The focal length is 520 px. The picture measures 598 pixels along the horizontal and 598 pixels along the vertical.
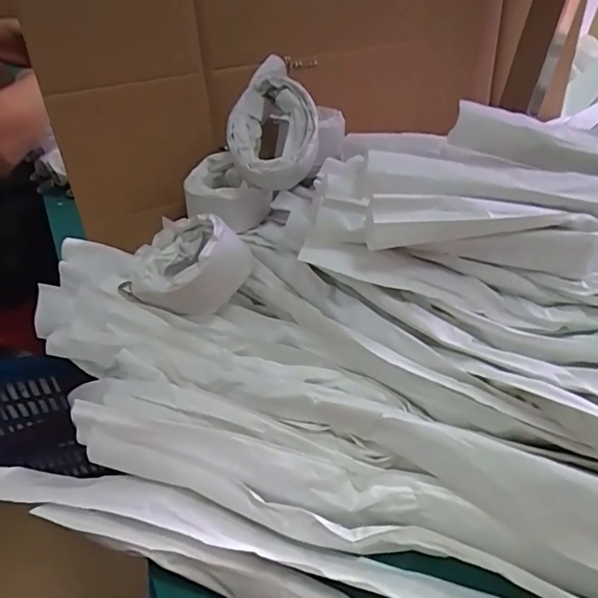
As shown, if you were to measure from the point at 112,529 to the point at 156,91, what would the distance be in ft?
1.520

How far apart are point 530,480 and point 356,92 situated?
477 mm

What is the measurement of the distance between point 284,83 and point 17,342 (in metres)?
0.818

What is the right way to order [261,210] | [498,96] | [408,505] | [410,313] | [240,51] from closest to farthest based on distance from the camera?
1. [408,505]
2. [410,313]
3. [261,210]
4. [240,51]
5. [498,96]

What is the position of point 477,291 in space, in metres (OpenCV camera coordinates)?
(0.152, -0.006, 0.440)

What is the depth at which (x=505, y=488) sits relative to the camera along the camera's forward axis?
35.2 centimetres

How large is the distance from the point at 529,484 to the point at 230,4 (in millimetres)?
509

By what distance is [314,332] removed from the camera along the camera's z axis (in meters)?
0.455

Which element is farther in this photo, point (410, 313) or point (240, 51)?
point (240, 51)

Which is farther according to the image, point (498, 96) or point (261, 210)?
point (498, 96)

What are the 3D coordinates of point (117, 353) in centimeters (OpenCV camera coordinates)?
(-16.8, 5.1, 47.8)

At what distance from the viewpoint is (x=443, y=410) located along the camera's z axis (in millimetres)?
403

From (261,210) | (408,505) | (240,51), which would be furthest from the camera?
(240,51)

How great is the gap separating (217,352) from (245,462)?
99 mm

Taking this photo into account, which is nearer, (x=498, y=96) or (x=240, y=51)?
(x=240, y=51)

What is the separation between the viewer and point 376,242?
398mm

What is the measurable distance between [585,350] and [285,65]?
37.2 cm

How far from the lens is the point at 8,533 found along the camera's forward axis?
115.1cm

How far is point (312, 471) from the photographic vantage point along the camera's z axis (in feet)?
1.276

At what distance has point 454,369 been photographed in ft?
1.281

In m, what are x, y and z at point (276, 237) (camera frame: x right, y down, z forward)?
(-0.023, -0.062, 0.520)

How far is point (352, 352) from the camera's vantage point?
44.1 cm

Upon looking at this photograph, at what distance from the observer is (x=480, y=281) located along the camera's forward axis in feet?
1.480
